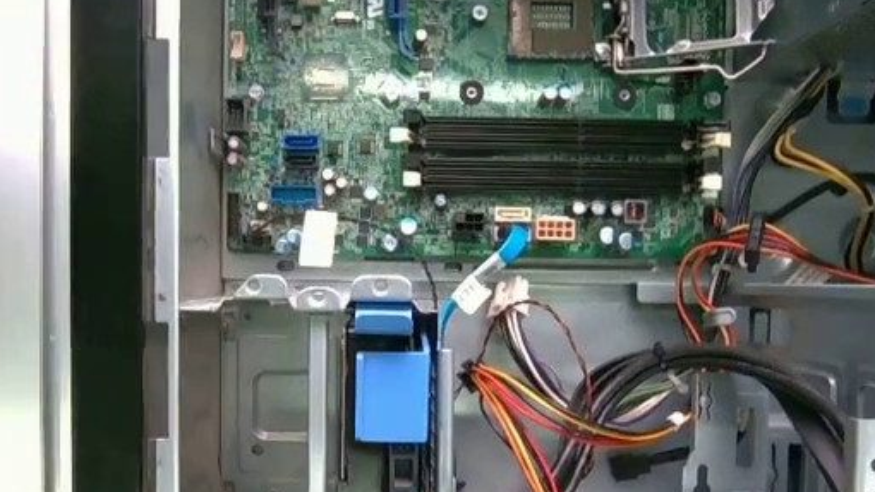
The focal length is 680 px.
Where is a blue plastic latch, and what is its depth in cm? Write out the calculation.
Location: (392, 379)
Edges: (392, 352), (392, 443)
Span in the image = 443 - 352 = 91 px
Physical span ≈ 2.6 cm
Depth = focal length * physical span / span in the image = 680 * 2.6 / 91 = 19.4 cm
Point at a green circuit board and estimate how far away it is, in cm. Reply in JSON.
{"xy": [323, 71], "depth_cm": 33.0}
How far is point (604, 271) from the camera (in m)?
0.343
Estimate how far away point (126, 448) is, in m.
0.179
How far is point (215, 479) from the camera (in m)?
0.326
